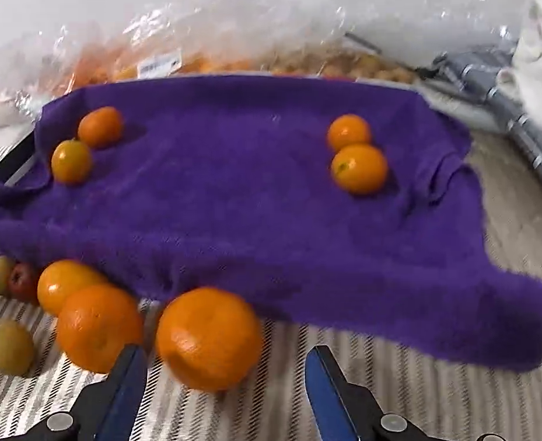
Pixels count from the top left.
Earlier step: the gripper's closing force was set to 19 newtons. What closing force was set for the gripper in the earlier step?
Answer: 19 newtons
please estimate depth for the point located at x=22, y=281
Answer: approx. 16.0 cm
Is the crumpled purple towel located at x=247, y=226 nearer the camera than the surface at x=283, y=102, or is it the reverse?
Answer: the crumpled purple towel located at x=247, y=226
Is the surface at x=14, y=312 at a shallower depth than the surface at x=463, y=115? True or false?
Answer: true
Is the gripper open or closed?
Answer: Open
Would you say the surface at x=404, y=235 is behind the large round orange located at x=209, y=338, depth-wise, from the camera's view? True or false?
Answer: true
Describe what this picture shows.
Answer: A gripper reaches toward round orange fruits lying on and in front of a purple cloth, with a striped cloth underneath and clear plastic bags behind.
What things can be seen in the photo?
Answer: Several orange fruits, a few other small round fruits, a purple cloth, a striped cloth, clear plastic bags and two gripper fingers.
